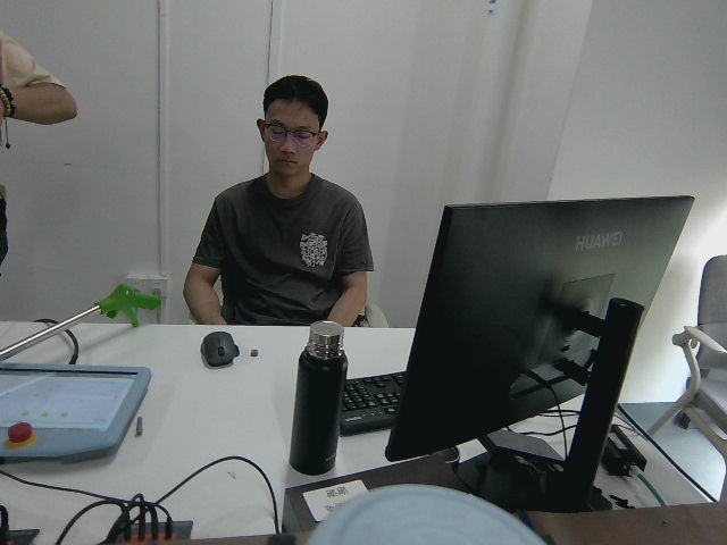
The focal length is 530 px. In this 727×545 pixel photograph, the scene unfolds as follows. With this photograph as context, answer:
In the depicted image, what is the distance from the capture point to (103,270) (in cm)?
228.2

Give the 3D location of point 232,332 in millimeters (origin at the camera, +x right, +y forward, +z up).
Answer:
(-291, 1153, -135)

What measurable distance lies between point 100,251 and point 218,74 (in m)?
0.904

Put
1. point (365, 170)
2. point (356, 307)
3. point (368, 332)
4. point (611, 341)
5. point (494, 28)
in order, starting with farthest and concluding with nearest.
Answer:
point (365, 170) > point (494, 28) > point (356, 307) > point (368, 332) > point (611, 341)

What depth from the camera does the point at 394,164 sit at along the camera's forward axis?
2400 millimetres

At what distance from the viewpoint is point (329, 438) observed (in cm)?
76.1

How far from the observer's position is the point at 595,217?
2.097ft

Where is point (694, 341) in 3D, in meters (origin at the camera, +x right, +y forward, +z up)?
(1.175, 1.868, -0.251)

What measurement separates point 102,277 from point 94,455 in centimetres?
172.7

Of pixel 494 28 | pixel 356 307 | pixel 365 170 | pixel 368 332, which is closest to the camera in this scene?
pixel 368 332

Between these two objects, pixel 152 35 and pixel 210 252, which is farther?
pixel 152 35

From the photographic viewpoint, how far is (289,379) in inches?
39.63

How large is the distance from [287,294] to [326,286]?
4.67 inches

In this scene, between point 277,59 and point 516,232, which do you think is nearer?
point 516,232

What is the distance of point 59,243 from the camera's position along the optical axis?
220.2 centimetres

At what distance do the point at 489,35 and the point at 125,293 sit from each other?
5.223 feet

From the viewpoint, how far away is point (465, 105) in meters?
2.344

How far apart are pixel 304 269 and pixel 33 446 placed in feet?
2.916

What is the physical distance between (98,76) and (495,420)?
2022mm

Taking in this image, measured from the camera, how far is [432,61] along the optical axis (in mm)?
2275

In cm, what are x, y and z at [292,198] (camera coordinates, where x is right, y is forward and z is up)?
(-21.2, 154.1, 21.3)

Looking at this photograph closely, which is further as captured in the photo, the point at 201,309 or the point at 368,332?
the point at 201,309

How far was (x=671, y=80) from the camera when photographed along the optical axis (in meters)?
1.789
